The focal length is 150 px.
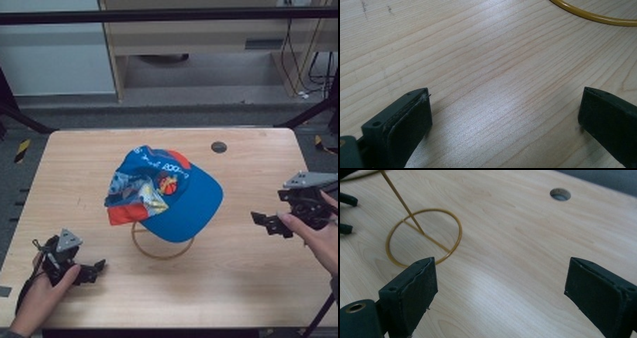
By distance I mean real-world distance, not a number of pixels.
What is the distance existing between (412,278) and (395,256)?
269mm

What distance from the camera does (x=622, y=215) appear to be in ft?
1.07

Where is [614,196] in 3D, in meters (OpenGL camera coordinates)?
(0.300, 0.137, -0.360)

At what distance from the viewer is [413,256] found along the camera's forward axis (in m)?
0.29

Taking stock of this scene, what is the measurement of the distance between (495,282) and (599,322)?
0.19 metres

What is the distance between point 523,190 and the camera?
1.266 ft

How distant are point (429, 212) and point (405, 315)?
13.31 inches

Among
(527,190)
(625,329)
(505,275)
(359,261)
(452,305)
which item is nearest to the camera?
(625,329)

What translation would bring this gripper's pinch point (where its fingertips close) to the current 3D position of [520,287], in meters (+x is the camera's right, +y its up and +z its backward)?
(0.044, -0.050, -0.139)

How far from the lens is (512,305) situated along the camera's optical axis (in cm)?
23.7

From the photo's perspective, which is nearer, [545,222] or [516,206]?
[545,222]

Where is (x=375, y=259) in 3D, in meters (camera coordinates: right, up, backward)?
(-0.220, -0.011, -0.295)

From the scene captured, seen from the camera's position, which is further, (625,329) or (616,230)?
(616,230)

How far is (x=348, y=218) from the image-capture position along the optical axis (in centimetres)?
36.1

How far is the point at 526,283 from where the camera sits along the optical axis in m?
0.25

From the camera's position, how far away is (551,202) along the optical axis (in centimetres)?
35.9

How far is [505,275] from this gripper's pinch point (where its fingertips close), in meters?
0.16

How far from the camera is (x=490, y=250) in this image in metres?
0.29

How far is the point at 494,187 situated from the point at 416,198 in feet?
0.66

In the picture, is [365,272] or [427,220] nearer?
[365,272]

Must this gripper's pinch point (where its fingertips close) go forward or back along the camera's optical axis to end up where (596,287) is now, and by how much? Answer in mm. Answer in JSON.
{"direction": "back", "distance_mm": 42}

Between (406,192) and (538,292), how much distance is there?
1.333 feet

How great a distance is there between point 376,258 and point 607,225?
0.47 metres

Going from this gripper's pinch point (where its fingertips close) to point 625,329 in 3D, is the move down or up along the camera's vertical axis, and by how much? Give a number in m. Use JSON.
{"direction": "down", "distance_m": 0.024}

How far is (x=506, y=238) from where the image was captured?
0.30 meters

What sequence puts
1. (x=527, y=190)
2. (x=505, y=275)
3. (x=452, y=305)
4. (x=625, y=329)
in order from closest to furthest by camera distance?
(x=625, y=329)
(x=452, y=305)
(x=505, y=275)
(x=527, y=190)

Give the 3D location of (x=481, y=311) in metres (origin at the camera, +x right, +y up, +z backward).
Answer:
(-0.011, -0.089, -0.234)
